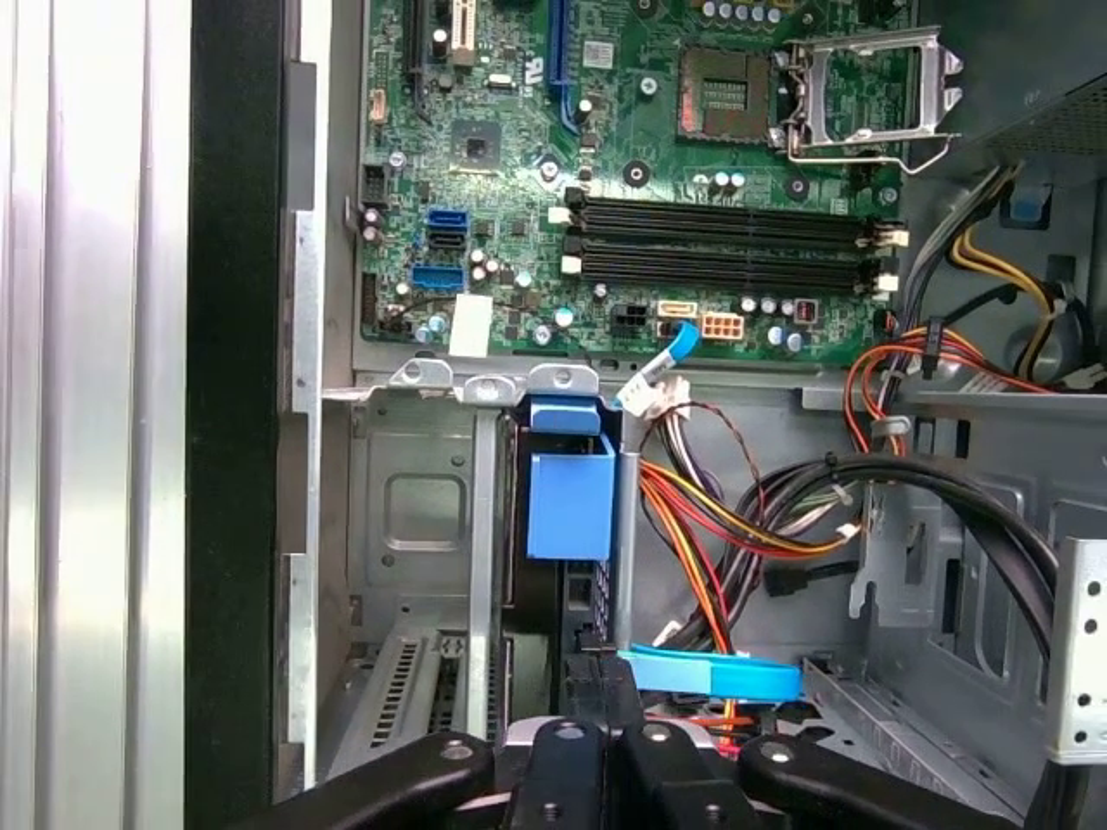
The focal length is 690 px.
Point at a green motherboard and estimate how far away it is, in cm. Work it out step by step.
Pixel: (628, 111)
Endpoints: (363, 166), (899, 183)
Size in pixels = sqrt((899 - 363)^2 + (183 - 166)^2) = 536 px
True size: about 24.0 cm
Depth = focal length * true size / size in pixels = 690 * 24.0 / 536 = 30.9 cm
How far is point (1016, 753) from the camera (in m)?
0.237
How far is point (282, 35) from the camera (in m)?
0.142
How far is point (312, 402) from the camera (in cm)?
15.3
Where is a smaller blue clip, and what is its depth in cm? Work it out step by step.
Pixel: (694, 673)
Endpoints: (707, 696), (712, 653)
Size in pixels = sqrt((712 - 707)^2 + (696 - 653)^2) = 43 px
True size: about 1.3 cm
Depth = focal length * true size / size in pixels = 690 * 1.3 / 43 = 20.9 cm
